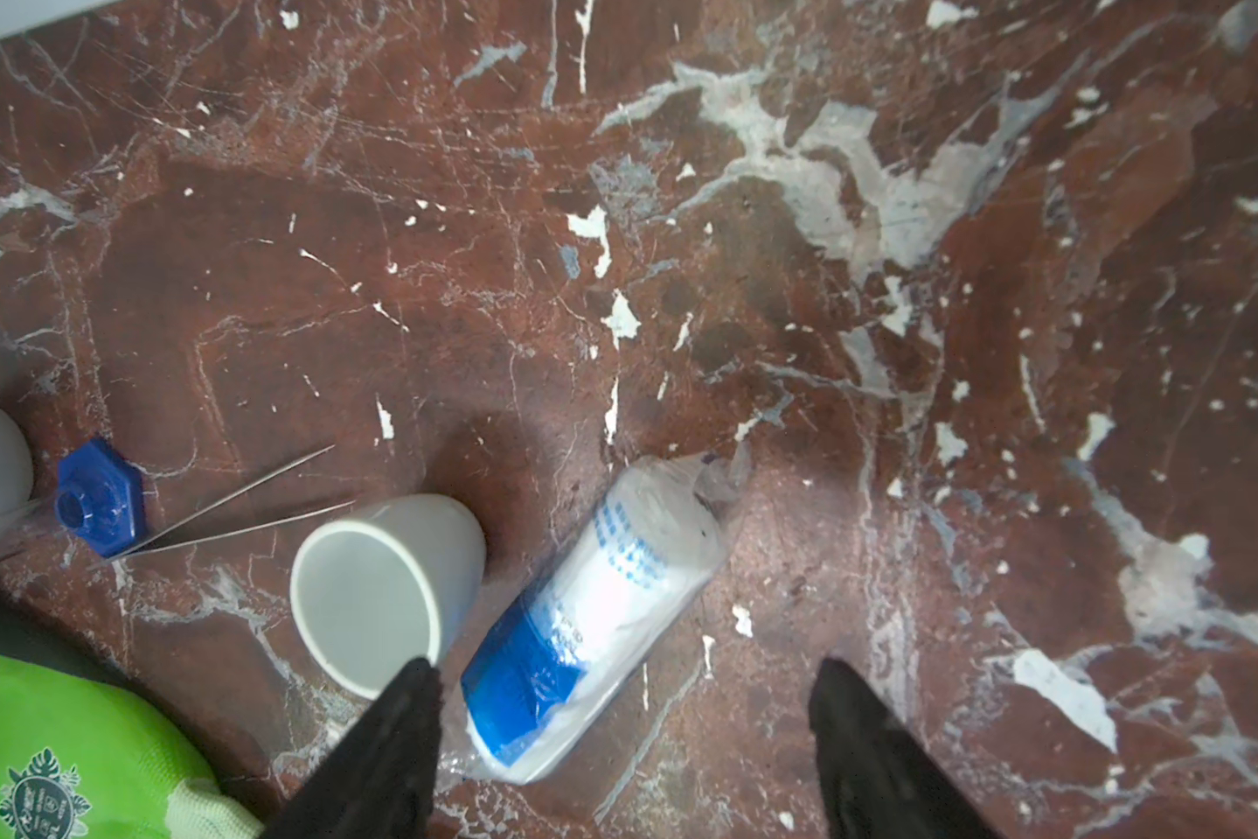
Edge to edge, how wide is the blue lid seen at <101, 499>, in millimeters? Roughly 44 millimeters.
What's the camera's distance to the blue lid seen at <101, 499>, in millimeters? About 218 millimeters.
